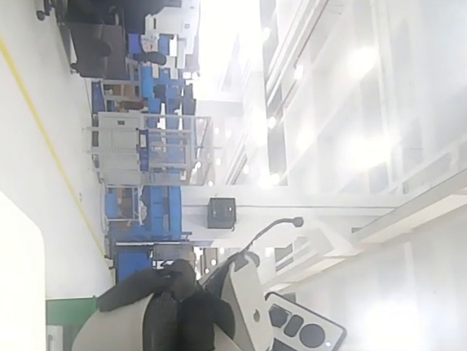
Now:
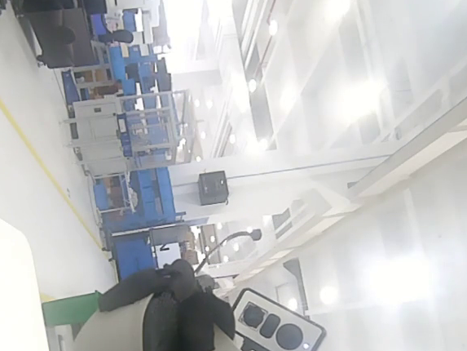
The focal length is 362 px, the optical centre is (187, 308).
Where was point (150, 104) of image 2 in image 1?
[172, 124]
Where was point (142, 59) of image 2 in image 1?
[170, 82]
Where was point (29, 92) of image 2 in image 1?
[58, 96]
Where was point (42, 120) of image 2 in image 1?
[66, 124]
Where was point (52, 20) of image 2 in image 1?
[92, 33]
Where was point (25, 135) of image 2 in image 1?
[48, 136]
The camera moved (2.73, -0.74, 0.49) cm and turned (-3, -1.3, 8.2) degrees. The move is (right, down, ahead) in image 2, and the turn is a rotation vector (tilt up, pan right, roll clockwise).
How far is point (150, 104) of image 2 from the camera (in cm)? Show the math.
Same point in image 1: (172, 124)
Lens distortion: small
Without the rotation = (172, 124) rotated by (3, 1.3, -8.2) degrees = (152, 103)
Parallax in x = 152 − 150 = 2 px, too small to triangulate
Depth ≈ 510.1 cm
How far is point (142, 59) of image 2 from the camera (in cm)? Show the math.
Same point in image 1: (170, 82)
Lens distortion: small
Without the rotation = (170, 82) rotated by (3, 1.3, -8.2) degrees = (143, 60)
Parallax in x = 143 − 142 = 1 px, too small to triangulate
Depth ≈ 503.6 cm
